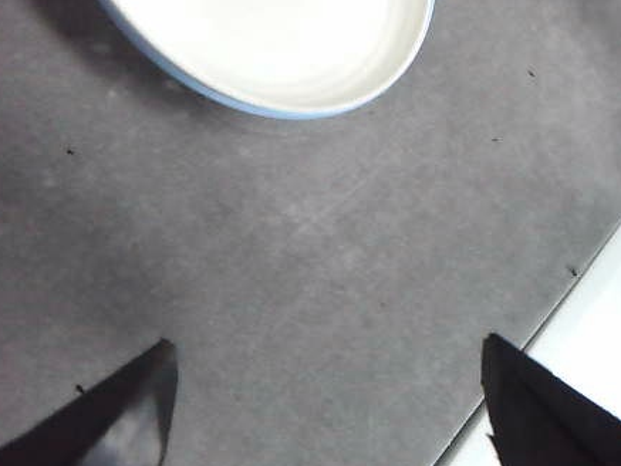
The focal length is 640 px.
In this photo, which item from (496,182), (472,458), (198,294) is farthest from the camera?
(496,182)

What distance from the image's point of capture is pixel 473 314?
402 mm

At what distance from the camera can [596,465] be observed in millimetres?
79

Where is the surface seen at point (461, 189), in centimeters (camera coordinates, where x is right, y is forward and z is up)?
(10.2, 43.3, 2.9)

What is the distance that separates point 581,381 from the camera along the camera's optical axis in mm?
414

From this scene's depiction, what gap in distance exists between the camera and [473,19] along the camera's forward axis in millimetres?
495

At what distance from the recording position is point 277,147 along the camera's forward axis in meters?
0.389

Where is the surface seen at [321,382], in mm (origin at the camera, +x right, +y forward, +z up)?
(6, 353, -81)

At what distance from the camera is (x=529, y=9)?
0.524m

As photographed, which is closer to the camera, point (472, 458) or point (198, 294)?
point (198, 294)

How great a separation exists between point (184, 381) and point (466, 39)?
1.078ft

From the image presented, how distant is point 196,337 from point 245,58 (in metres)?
0.152

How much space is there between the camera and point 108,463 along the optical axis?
95mm

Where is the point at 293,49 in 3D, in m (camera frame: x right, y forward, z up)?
(-0.010, 0.366, 0.106)

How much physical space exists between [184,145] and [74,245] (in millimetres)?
82

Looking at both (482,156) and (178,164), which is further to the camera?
(482,156)

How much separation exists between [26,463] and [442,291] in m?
0.339

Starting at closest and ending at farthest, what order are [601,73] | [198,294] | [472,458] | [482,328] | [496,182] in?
[198,294] → [472,458] → [482,328] → [496,182] → [601,73]

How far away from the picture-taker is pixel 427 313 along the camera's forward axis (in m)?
0.391

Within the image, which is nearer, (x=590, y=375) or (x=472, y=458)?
(x=472, y=458)

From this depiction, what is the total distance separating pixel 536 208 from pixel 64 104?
1.028 feet

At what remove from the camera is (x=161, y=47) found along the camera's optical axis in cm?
30.4

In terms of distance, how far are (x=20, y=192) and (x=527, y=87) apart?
1.199 feet
